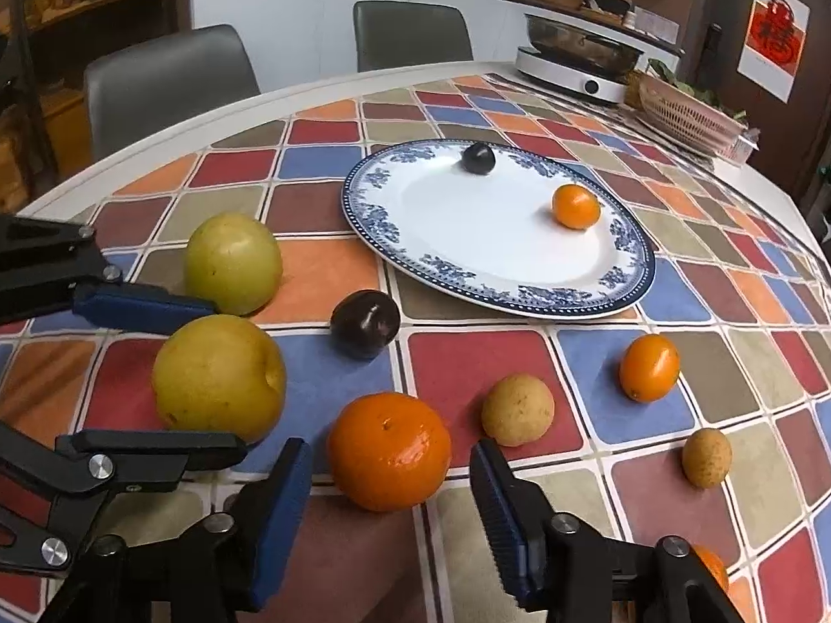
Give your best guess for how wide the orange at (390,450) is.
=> 3.7 centimetres
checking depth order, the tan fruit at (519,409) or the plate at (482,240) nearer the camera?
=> The tan fruit
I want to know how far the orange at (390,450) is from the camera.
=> 11.2 centimetres
